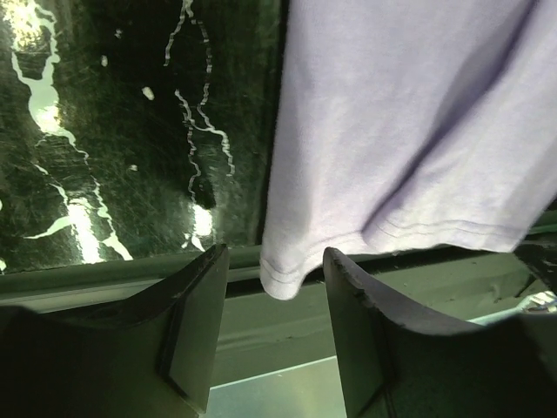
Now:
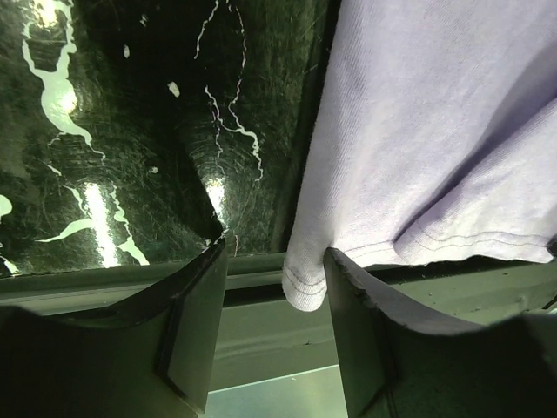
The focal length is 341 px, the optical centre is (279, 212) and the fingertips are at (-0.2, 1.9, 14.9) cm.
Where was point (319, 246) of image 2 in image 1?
[292, 235]
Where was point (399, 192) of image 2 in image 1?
[361, 184]
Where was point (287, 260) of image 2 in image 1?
[263, 251]
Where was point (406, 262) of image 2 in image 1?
[374, 251]
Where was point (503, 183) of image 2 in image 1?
[452, 171]
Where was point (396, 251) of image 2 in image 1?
[364, 240]
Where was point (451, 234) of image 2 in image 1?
[412, 222]
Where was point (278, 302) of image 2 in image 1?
[259, 295]
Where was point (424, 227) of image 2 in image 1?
[386, 216]
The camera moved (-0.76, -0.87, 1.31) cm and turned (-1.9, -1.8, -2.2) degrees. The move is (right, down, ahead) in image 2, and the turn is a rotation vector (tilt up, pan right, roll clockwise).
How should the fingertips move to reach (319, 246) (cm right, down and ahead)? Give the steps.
In image 1: (292, 235)
Lens distortion: small
With the camera's turn undone = (292, 235) rotated by (1.9, 1.8, 2.2) degrees = (302, 224)
Disparity in y = 224 − 246 = -22 px
Pixels from centre = 224 − 212 = 12 px
Depth = (focal length × move down − pixels from centre × move ahead) / disparity = (341 × (-0.87) − 12 × 1.31) / (-22) = (-296.67 − 15.72) / (-22) = -312.39 / (-22) = 14.2 cm
Right of the camera = (x − centre x) × depth / focal length = (319 − 279) × 14.2 / 341 = 1.7 cm
Down from the camera = (y − centre y) × depth / focal length = (246 − 212) × 14.2 / 341 = 1.4 cm
From the fingertips = (right, down, depth) − fingertips = (1.7, 1.4, 14.2) − (-0.2, 1.9, 14.9) = (1.9, -0.5, -0.7) cm
Would closing now pinch that exact spot? yes
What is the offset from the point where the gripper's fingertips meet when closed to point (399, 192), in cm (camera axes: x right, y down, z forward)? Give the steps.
In image 1: (361, 184)
Lens distortion: small
With the camera's turn undone = (361, 184) rotated by (1.9, 1.8, 2.2) degrees = (374, 176)
Disparity in x = 374 − 399 = -25 px
Pixels from centre = 374 − 279 = 95 px
Depth = (focal length × move right − pixels from centre × move ahead) / disparity = (341 × (-0.76) − 95 × 1.31) / (-25) = (-259.16 − 124.45) / (-25) = -383.61 / (-25) = 15.3 cm
Right of the camera = (x − centre x) × depth / focal length = (399 − 279) × 15.3 / 341 = 5.4 cm
Down from the camera = (y − centre y) × depth / focal length = (192 − 212) × 15.3 / 341 = -0.9 cm
From the fingertips = (right, down, depth) − fingertips = (5.4, -0.9, 15.3) − (-0.2, 1.9, 14.9) = (5.6, -2.8, 0.4) cm
Would closing now pinch that exact spot? no
